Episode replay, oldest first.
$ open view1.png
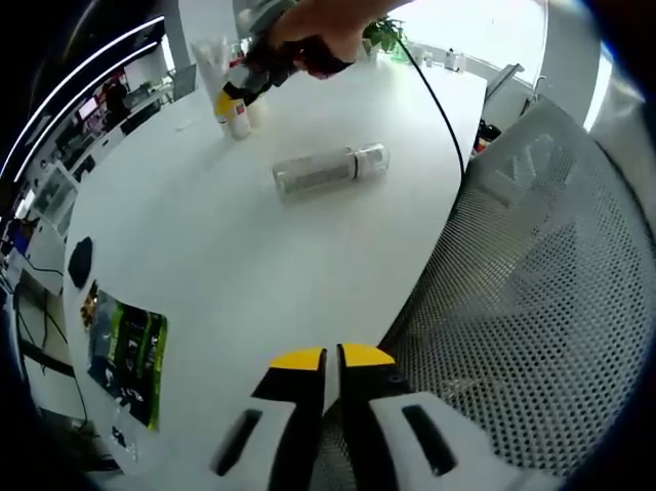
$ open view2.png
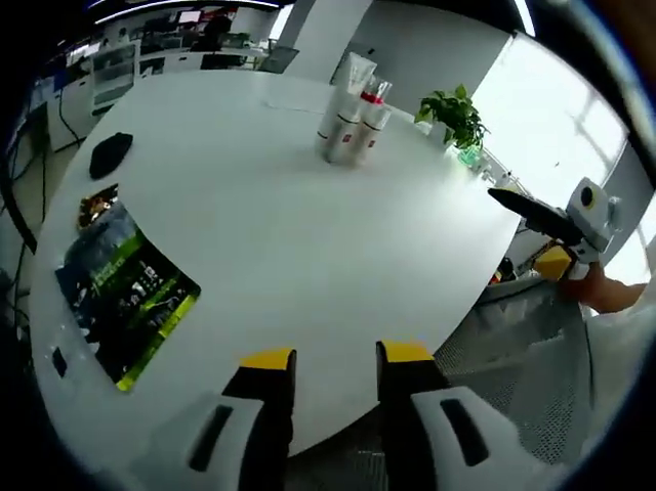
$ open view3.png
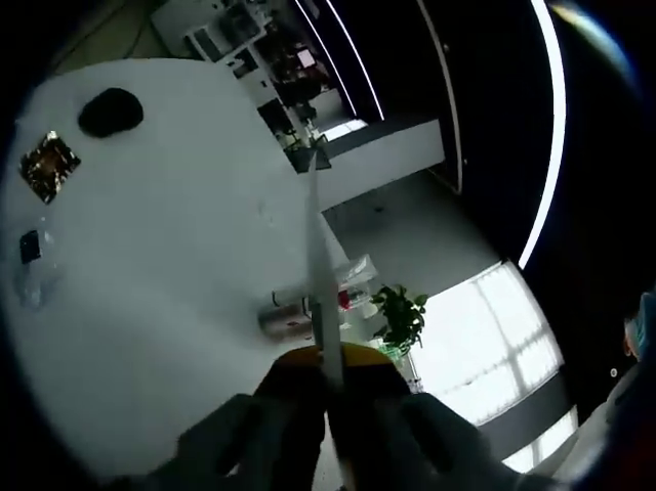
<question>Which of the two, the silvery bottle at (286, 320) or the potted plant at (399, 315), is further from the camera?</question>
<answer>potted plant</answer>
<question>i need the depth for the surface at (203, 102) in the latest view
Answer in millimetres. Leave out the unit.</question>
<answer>347</answer>
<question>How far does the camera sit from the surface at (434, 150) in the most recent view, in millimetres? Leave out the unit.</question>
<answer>2757</answer>
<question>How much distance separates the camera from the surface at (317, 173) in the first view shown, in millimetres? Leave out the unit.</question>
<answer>202</answer>
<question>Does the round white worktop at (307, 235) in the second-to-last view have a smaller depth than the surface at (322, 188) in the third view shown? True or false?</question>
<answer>True.</answer>
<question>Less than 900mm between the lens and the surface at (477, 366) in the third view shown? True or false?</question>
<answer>False.</answer>
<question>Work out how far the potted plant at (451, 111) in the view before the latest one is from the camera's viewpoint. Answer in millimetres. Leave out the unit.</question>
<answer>794</answer>
